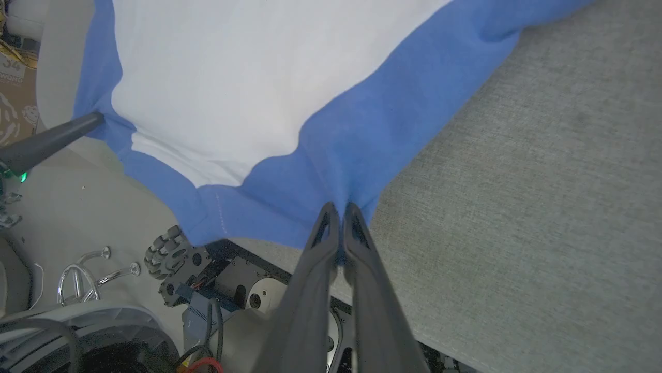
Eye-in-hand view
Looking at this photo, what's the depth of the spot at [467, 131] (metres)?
0.125 metres

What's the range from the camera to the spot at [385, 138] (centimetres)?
11.7 centimetres

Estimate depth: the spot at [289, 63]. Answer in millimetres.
154 millimetres

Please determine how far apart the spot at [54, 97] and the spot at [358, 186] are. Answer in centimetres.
41.5 centimetres

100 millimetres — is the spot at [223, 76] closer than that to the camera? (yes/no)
no

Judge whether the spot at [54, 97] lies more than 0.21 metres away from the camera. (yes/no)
yes

